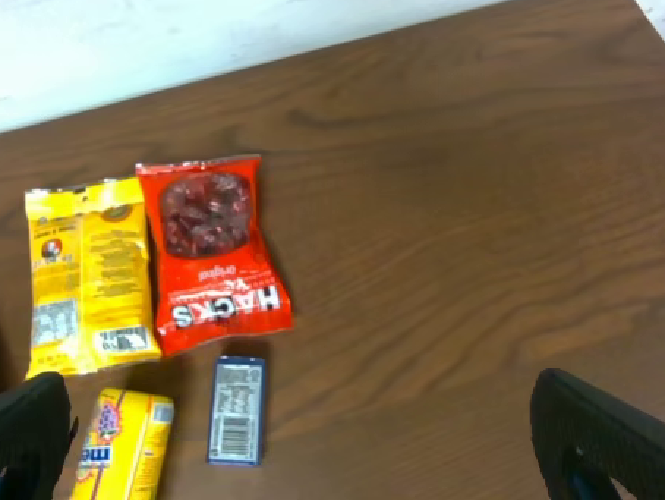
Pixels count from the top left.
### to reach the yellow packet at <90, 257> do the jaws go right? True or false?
false

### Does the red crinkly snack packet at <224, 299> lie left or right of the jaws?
left

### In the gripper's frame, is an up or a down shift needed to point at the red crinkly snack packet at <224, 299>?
down

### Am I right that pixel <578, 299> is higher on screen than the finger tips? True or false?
true

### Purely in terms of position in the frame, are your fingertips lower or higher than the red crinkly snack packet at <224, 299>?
lower

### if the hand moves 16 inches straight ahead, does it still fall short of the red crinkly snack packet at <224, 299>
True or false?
false

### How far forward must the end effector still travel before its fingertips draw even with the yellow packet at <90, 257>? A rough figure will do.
11 inches

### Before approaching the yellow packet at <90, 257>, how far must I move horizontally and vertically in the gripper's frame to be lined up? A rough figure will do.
7 inches to the left, 4 inches down

